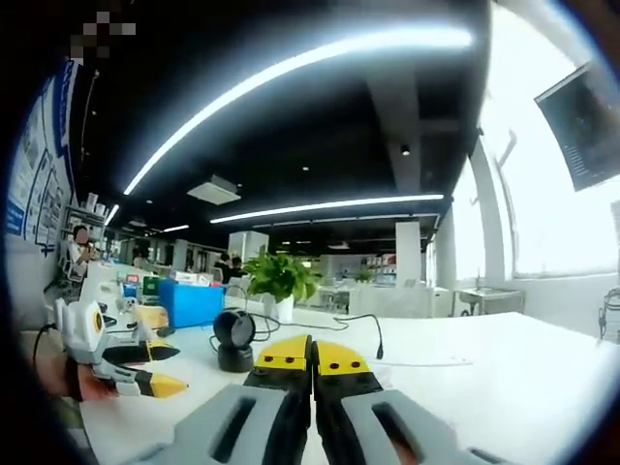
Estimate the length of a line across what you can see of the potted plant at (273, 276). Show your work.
Real size: about 26.7 cm
Endpoints: (257, 257), (295, 300)
Size in pixels = sqrt((295 - 257)^2 + (300 - 257)^2) = 57 px
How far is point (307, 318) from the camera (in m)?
0.956
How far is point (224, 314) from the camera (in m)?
0.368
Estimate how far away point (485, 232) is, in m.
1.968
